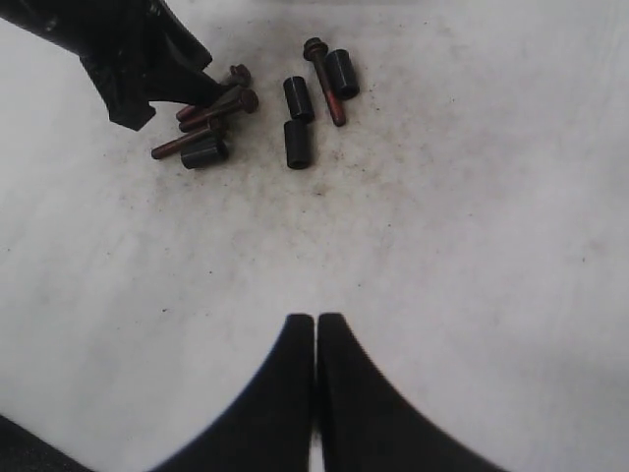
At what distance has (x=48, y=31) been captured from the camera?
272 millimetres

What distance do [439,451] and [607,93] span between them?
0.308m

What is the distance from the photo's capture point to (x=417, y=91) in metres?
0.349

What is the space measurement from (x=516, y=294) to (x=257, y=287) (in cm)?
17.5

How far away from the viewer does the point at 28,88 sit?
1.686 ft

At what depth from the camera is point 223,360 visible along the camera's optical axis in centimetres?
34.6

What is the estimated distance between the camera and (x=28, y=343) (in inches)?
16.36

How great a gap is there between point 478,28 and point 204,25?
243 millimetres

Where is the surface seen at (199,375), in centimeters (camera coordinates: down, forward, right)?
(11.6, 35.0, -8.4)

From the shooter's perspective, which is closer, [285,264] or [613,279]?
[613,279]

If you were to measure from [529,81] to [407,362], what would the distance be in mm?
200

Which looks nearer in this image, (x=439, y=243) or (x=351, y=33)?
(x=439, y=243)

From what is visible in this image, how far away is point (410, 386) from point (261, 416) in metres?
0.245

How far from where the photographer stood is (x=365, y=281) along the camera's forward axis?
32.4 centimetres

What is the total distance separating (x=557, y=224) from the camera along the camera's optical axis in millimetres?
291

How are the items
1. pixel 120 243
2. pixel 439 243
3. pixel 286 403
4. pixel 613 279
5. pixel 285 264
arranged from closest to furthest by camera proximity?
pixel 286 403 → pixel 613 279 → pixel 439 243 → pixel 285 264 → pixel 120 243

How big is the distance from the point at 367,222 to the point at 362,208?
0.036 ft

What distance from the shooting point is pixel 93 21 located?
283 mm

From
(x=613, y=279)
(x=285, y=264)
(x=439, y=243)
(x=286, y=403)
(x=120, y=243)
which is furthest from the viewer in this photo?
(x=120, y=243)

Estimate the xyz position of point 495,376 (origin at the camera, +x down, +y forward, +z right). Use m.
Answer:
(0.093, 0.281, 0.105)

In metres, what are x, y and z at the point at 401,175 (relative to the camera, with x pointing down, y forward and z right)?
(-0.028, 0.336, 0.060)

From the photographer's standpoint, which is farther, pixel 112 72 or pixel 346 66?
pixel 346 66

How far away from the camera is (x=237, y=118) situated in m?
0.402
